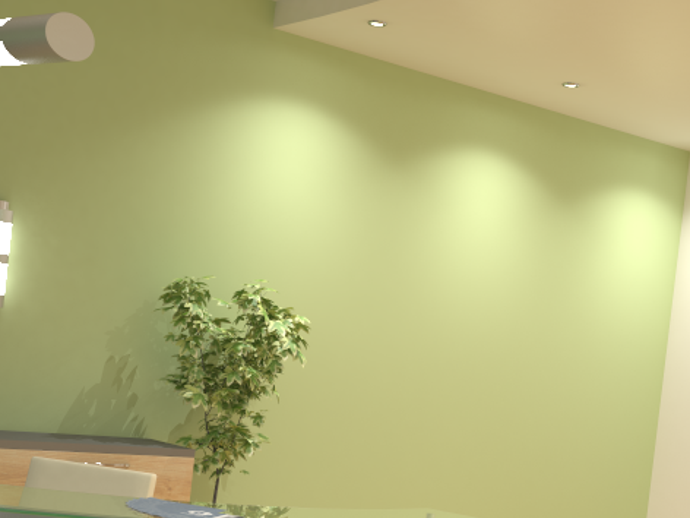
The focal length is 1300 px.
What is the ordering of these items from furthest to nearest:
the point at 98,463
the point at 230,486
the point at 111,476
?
the point at 230,486, the point at 98,463, the point at 111,476

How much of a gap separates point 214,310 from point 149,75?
4.38 feet

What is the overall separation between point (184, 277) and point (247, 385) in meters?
0.73

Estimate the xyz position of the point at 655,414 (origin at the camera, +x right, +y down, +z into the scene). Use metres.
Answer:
(2.33, 1.17, 9.79)

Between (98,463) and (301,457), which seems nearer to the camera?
(98,463)

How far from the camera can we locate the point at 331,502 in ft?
25.7

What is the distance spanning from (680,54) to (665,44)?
21 cm

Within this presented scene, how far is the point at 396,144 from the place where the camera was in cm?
812

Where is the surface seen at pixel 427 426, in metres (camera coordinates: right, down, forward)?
(0.53, 1.08, 8.33)

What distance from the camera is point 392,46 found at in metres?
7.65

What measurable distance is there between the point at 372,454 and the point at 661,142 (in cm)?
342

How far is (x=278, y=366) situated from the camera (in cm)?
686

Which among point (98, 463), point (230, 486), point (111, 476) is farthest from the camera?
point (230, 486)

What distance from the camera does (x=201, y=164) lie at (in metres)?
7.21

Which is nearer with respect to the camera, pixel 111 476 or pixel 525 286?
pixel 111 476

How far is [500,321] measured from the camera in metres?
8.73

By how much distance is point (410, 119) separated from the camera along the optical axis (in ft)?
26.8

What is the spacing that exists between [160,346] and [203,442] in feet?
1.92

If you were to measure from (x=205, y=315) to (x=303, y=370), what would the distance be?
1103 mm

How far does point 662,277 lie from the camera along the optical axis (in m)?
9.80

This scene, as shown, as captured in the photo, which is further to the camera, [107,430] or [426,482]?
[426,482]

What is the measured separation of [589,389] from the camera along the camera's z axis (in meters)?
9.31

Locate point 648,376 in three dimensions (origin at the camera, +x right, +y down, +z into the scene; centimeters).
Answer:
(225, 88, 972)
